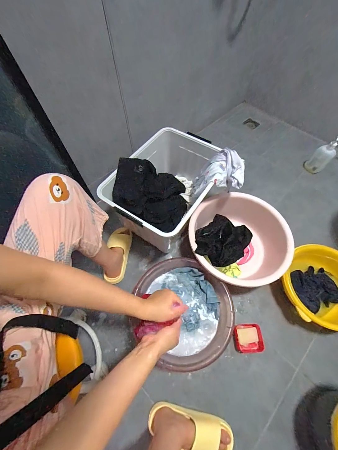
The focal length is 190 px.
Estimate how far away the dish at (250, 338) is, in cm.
68.2
